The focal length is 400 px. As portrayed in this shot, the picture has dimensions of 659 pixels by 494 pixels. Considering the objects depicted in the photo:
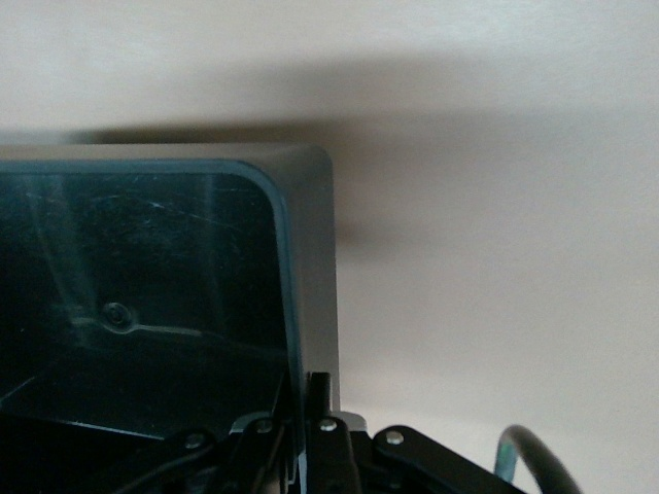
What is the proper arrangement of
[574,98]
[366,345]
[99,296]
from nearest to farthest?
[574,98]
[99,296]
[366,345]

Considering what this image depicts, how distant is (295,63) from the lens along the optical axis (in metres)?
0.257

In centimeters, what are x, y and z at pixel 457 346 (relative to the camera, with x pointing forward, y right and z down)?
(32.2, 10.2, 7.9)

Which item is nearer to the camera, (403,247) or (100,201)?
(100,201)

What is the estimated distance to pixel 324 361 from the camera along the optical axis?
0.565 ft

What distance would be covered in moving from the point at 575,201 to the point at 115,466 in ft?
0.904

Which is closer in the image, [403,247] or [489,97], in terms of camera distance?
[489,97]

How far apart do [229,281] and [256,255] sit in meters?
0.030

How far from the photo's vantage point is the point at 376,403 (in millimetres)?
368

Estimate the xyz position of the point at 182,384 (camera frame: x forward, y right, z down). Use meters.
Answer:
(0.291, -0.110, 0.100)

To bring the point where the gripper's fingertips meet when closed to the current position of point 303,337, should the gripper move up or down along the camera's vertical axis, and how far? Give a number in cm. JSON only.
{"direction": "up", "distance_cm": 2.9}

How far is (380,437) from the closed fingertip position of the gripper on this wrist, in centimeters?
6.0

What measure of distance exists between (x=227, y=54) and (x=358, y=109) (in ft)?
0.315

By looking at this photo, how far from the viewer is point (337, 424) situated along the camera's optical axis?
0.384 feet

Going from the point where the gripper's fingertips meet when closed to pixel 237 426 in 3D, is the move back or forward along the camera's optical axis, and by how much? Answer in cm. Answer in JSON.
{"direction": "back", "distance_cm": 2.8}

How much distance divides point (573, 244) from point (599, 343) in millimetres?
86

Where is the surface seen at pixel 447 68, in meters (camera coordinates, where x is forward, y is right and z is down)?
(0.239, 0.070, -0.109)

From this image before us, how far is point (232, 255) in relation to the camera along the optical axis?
24.7 centimetres

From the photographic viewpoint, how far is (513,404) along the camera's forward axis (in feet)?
1.096

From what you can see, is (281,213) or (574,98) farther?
(574,98)

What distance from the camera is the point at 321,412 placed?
0.128m

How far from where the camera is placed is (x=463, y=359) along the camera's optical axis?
32.6cm

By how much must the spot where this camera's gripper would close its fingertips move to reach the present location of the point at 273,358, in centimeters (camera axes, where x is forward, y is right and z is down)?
(10.5, -2.9, 1.5)

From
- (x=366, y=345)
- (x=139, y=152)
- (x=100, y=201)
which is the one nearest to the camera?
(x=139, y=152)

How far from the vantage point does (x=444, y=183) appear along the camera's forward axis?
269 millimetres

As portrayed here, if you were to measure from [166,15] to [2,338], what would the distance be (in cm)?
27.1

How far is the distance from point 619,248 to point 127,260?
1.083 ft
